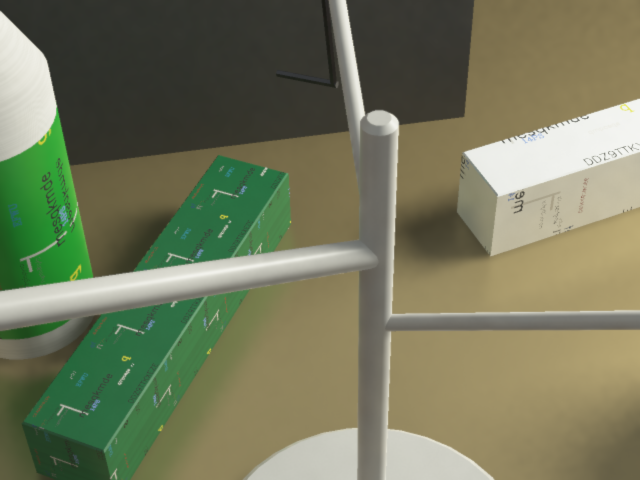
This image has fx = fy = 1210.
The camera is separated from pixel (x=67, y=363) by 55 cm.
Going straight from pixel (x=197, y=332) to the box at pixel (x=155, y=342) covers 3 cm.
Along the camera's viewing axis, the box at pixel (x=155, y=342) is 55 cm out.
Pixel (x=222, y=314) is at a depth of 60 cm.
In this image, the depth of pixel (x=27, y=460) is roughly 56 cm.
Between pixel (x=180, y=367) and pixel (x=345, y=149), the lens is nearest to pixel (x=180, y=367).
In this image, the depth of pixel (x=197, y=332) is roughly 58 cm.
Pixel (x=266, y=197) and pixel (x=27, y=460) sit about 18 cm from each other.
